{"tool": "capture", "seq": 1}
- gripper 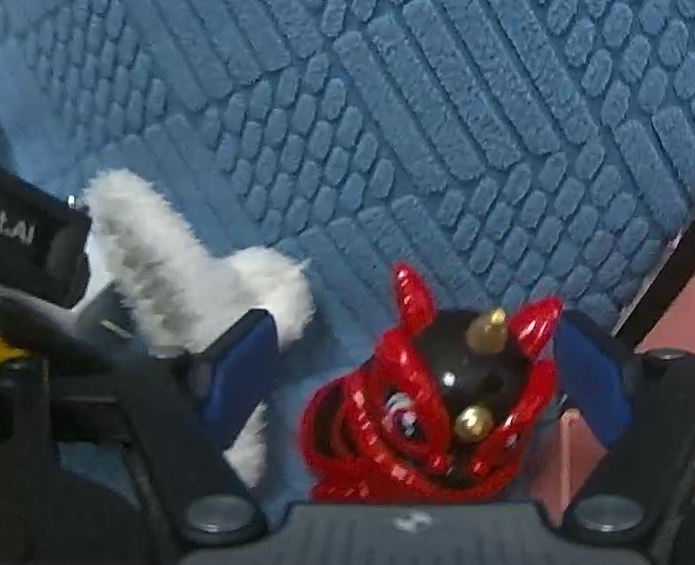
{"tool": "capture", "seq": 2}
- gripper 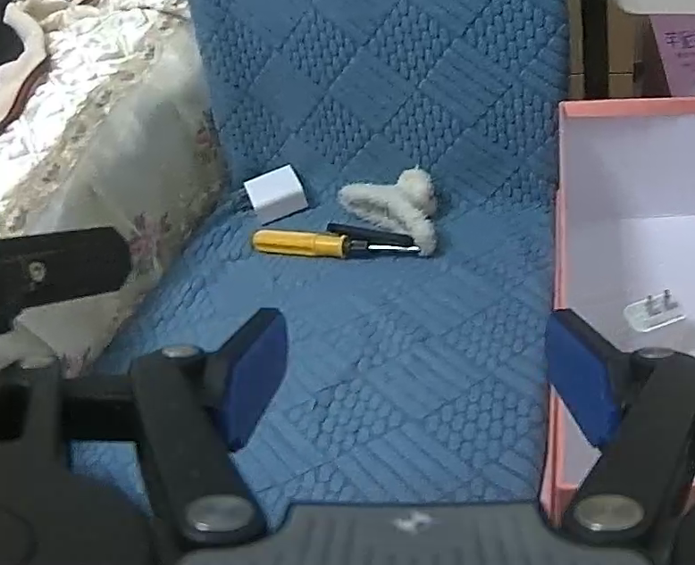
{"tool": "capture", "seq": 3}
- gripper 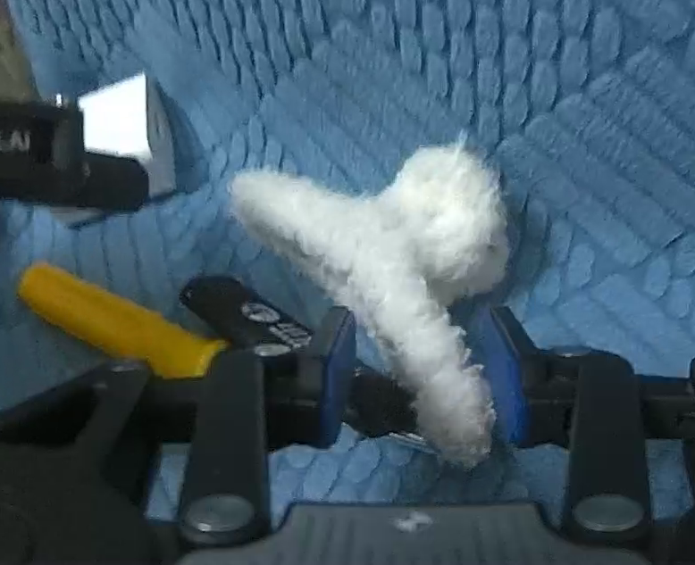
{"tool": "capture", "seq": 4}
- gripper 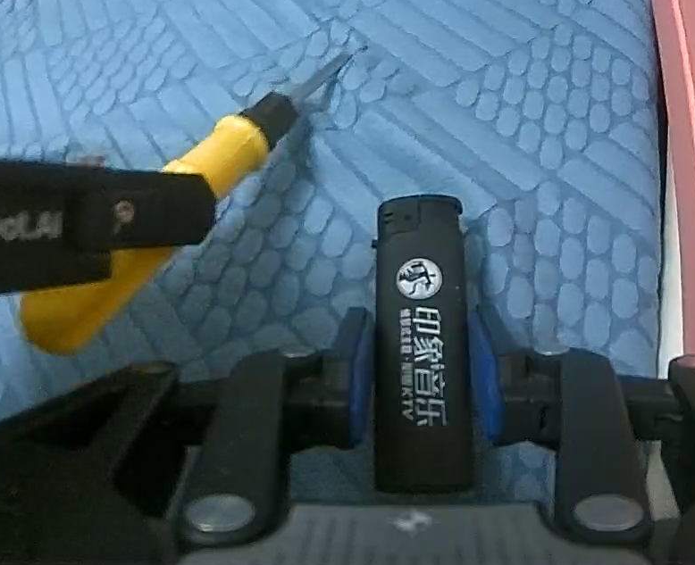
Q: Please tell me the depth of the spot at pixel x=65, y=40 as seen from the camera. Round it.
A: Looks like 11 inches.
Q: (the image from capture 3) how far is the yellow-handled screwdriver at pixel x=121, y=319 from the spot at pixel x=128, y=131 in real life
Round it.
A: Roughly 3 inches.
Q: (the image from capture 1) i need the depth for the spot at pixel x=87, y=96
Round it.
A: 9 inches or so.
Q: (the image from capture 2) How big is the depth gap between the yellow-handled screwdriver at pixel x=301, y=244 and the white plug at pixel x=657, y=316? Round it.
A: Close to 8 inches.
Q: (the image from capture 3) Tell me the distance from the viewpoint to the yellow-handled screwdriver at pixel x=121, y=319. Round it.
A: Somewhere near 8 inches.
